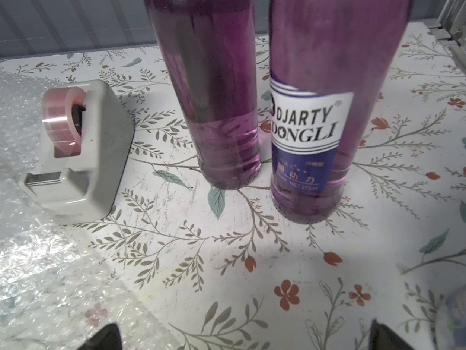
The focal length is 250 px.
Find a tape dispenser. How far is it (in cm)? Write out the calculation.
Position in the image: (86, 132)
Edge pixels: (58, 222), (98, 80)
Size in the image = √((98 − 58)² + (222 − 80)²) = 148 px
True size ≈ 12.0 cm
Depth = focal length × true size ÷ size in the image = 250 × 12.0 ÷ 148 = 20.3 cm
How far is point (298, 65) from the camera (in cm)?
10.1
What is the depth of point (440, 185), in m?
0.20
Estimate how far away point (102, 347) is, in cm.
8.5
